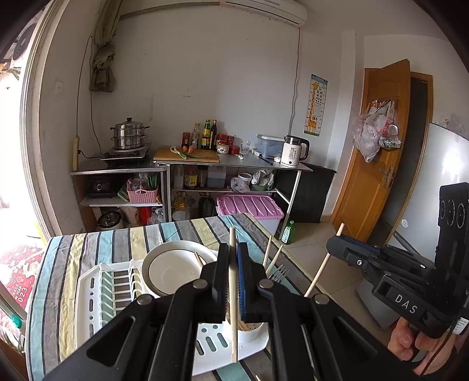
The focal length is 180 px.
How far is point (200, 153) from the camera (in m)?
1.299
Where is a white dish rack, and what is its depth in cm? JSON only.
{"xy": [97, 296], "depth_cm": 26.7}
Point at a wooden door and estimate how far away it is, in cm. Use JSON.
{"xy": [381, 154], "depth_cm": 112.4}
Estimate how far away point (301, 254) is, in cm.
150.0
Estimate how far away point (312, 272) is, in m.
1.314
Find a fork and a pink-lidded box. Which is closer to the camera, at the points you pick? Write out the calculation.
Fork: at (278, 271), depth ≈ 43.6 cm
Pink-lidded box: at (249, 205), depth ≈ 152.2 cm
Depths: 43.6 < 152.2
Closer: fork
